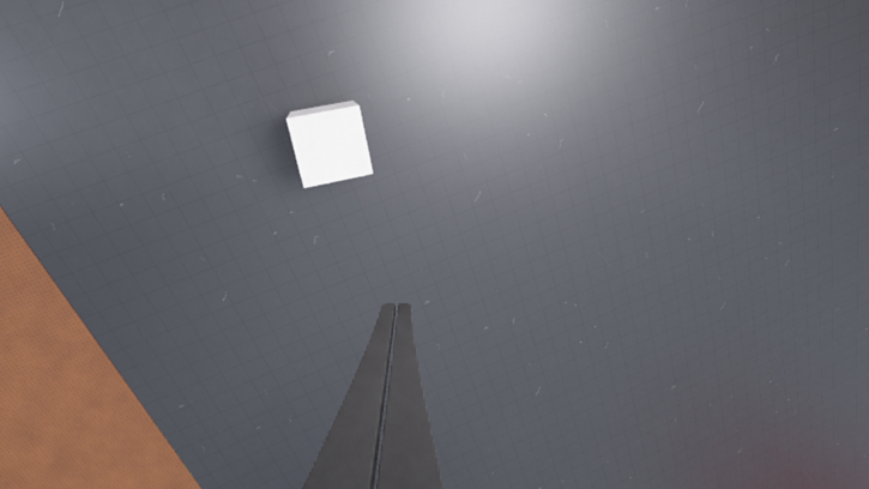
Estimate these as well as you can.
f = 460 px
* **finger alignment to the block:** left: 49 mm, then up: 26 mm
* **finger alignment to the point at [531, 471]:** right: 112 mm, then down: 318 mm
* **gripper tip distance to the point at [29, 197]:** 287 mm
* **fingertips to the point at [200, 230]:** 233 mm
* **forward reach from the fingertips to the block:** 149 mm
